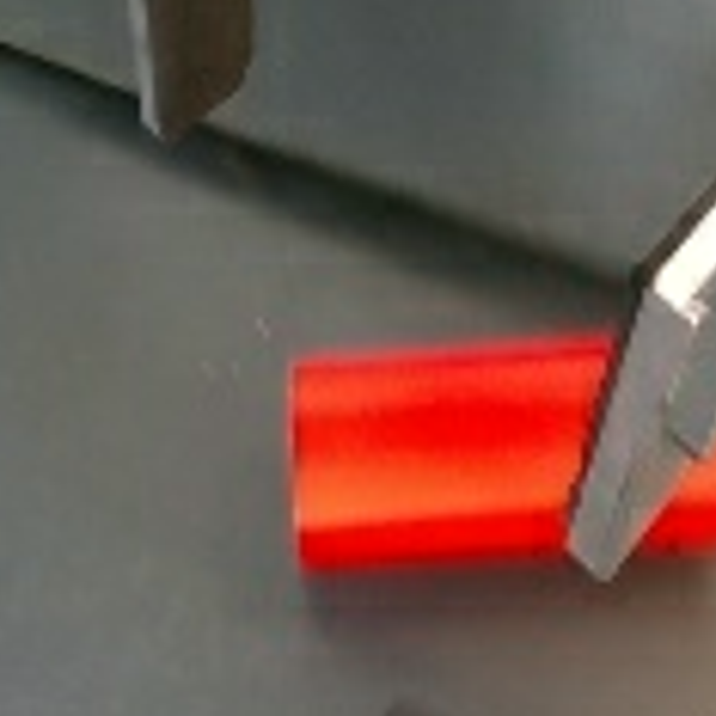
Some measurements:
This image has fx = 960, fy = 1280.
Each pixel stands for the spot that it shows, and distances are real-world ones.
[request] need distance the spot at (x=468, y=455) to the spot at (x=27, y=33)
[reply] ~18.9 cm
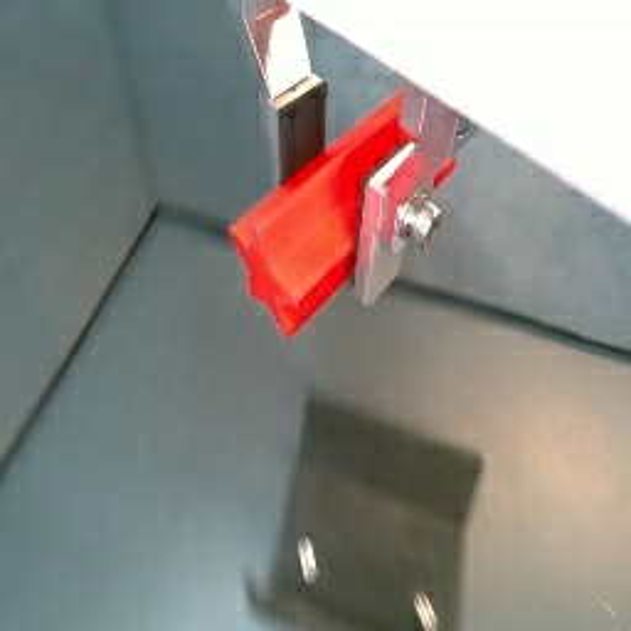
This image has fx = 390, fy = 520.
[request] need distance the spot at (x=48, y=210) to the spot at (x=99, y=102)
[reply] ~9.8 cm
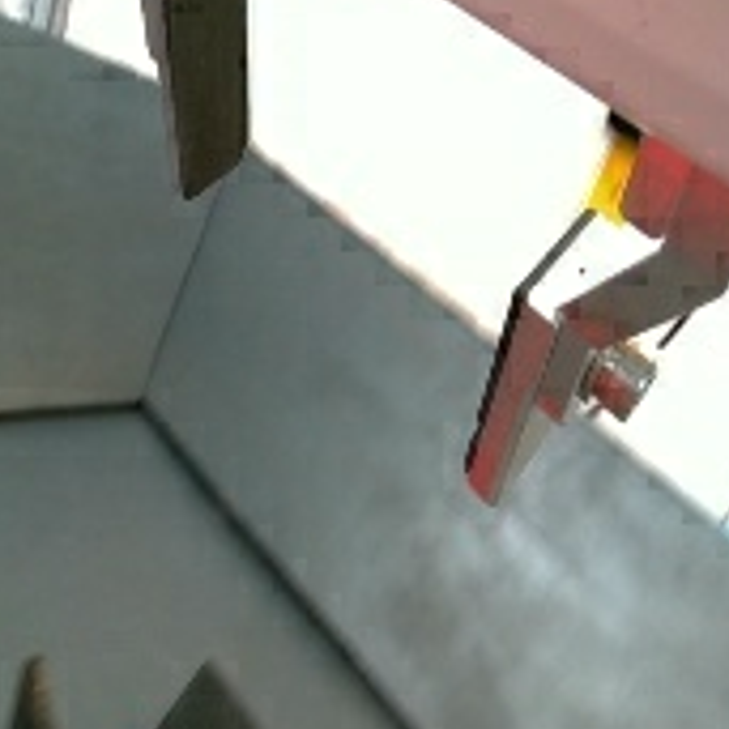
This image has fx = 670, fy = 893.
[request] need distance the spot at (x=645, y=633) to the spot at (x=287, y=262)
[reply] ~32.3 cm
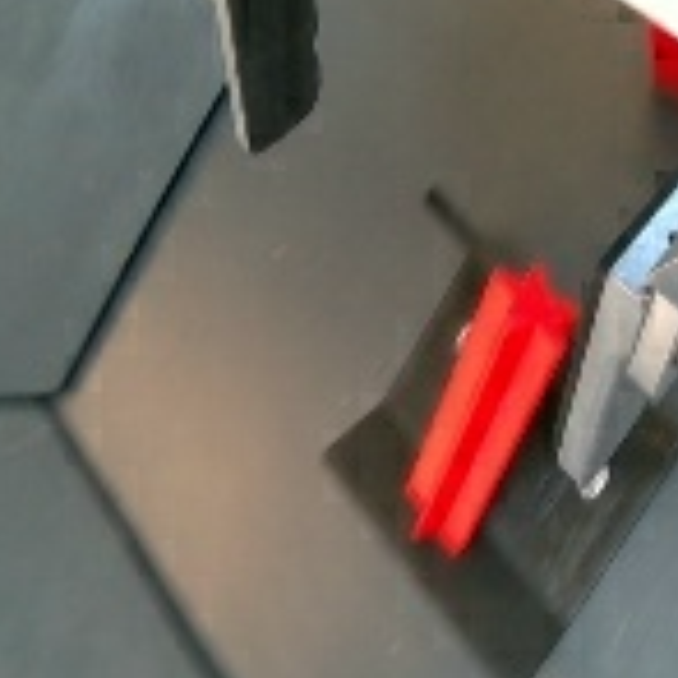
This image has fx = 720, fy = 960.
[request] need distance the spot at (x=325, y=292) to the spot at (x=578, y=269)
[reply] ~13.2 cm
